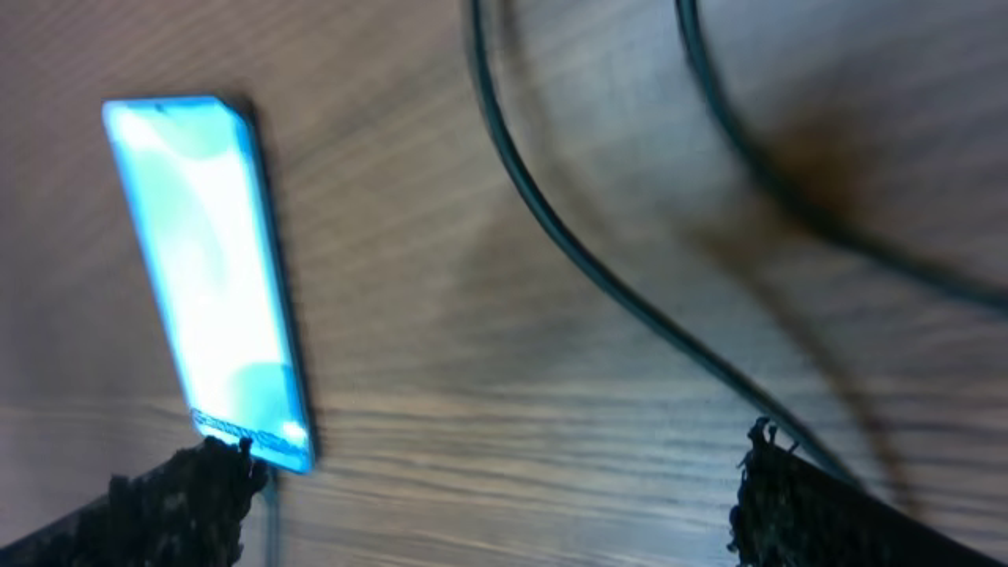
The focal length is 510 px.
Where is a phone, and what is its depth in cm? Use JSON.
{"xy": [180, 136], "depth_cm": 18.4}
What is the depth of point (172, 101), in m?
0.18
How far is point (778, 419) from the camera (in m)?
0.14
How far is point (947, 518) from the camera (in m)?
0.13
